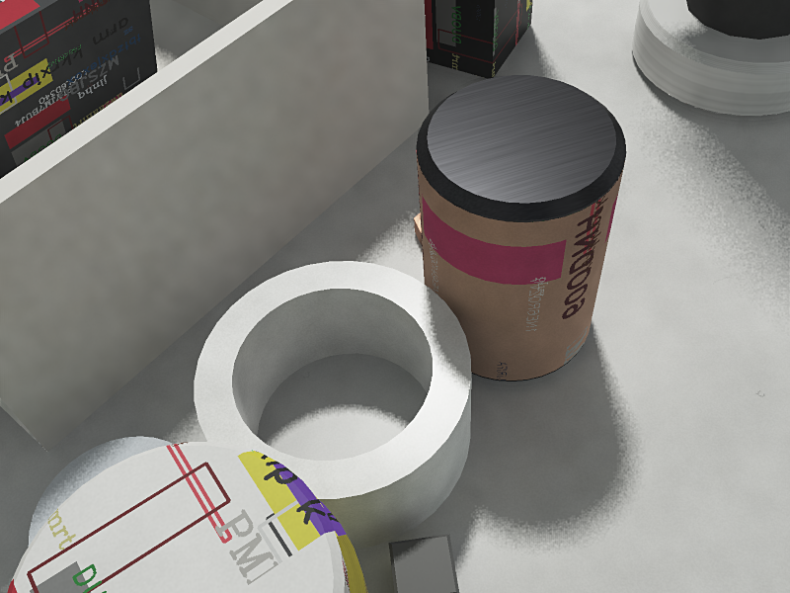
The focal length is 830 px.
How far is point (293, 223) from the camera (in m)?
0.412
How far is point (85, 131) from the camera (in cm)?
29.3
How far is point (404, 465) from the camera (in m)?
0.287
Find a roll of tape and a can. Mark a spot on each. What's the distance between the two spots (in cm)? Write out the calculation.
Roll of tape: pixel (334, 325), depth ≈ 35.6 cm
Can: pixel (518, 217), depth ≈ 27.4 cm
Offset in the image plane ≈ 7.7 cm
Depth offset = 35.6 - 27.4 = 8.2 cm
Distance = sqrt(offset in the image plane^2 + depth offset^2) = sqrt(7.7^2 + 8.2^2) = 11.2 cm
